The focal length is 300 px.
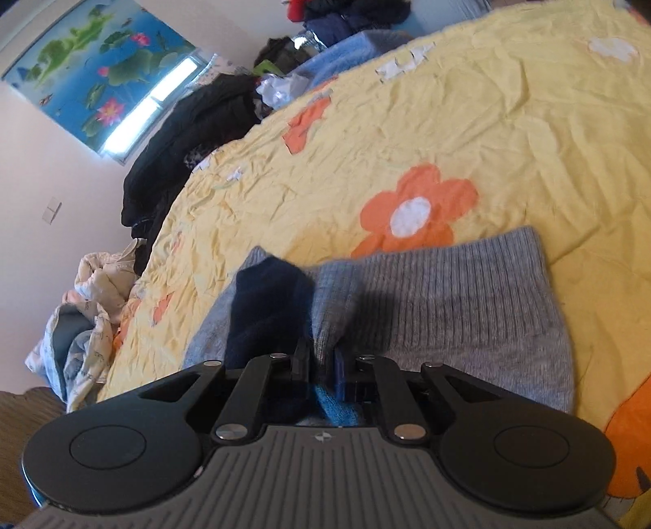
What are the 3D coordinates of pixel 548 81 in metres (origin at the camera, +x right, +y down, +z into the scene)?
(0.190, -0.160, 0.161)

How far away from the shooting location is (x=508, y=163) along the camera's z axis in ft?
0.54

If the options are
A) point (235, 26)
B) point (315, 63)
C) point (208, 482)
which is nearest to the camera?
point (208, 482)

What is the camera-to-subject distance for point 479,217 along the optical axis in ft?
0.54

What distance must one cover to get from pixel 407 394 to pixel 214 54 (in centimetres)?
271.3

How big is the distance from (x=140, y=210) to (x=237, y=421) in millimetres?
1111

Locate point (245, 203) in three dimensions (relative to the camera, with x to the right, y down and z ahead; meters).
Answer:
(-0.116, -0.103, 0.440)

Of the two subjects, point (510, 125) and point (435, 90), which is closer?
point (510, 125)

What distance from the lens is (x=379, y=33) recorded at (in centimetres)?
57.1

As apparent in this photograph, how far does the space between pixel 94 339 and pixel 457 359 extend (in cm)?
86.0

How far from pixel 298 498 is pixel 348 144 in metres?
0.34

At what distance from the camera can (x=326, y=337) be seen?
0.380ft

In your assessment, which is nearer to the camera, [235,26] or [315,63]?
[315,63]

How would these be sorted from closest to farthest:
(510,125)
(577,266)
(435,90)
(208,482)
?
(208,482) → (577,266) → (510,125) → (435,90)

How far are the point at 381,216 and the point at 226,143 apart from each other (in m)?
0.74

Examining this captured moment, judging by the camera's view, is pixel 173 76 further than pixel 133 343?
Yes

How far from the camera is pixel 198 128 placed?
2.551 ft

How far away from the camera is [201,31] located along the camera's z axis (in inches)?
74.48

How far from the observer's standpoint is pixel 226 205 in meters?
0.48

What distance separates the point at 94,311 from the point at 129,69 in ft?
6.86

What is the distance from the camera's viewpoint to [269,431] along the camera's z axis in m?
0.06

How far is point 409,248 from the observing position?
19.2 cm

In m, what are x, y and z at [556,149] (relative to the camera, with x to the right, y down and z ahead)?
(0.150, -0.078, 0.139)
